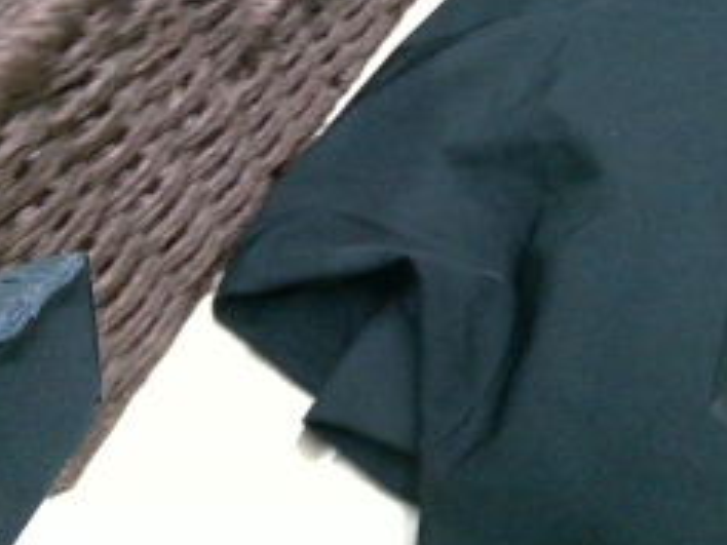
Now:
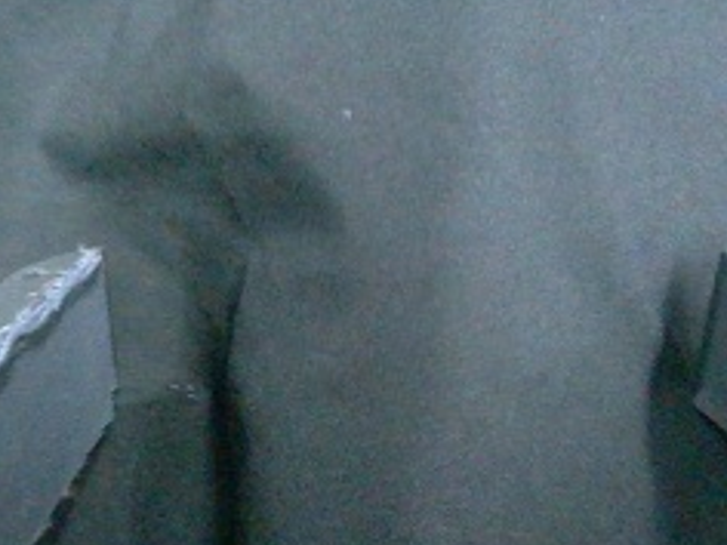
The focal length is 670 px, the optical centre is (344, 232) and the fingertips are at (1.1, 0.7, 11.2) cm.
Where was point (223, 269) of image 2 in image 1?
[531, 214]
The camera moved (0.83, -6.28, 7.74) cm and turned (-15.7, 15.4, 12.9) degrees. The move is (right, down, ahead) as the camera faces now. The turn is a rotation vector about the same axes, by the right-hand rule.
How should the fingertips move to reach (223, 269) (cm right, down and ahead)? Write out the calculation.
Same point in image 1: (531, 214)
Lens distortion: small
With the camera's turn undone = (531, 214) rotated by (15.7, -15.4, -12.9) degrees = (322, 6)
Disparity in y = 6 − 269 = -263 px
Pixels from centre = 6 − 232 = -226 px
Depth = (focal length × move down − pixels from centre × move ahead) ÷ disparity = (670 × (-6.28) − (-226) × 7.74) ÷ (-263) = (-4207.6 − (-1749.24)) ÷ (-263) = -2458.36 ÷ (-263) = 9.3 cm
Right of the camera = (x − centre x) × depth ÷ focal length = (223 − 344) × 9.3 ÷ 670 = -1.7 cm
Down from the camera = (y − centre y) × depth ÷ focal length = (269 − 232) × 9.3 ÷ 670 = 0.5 cm
Offset = (right, down, depth) − fingertips = (-1.7, 0.5, 9.3) − (1.1, 0.7, 11.2) = (-2.8, -0.2, -1.9) cm
Would the fingertips close on that exact spot? maybe
